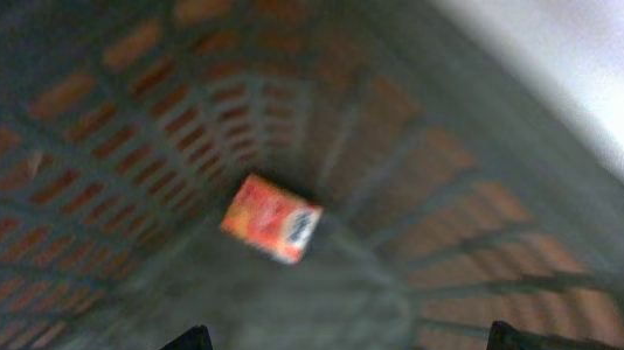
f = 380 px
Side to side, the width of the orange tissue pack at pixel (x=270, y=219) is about 7.5 centimetres.
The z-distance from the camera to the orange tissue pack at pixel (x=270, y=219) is 33.4 centimetres.
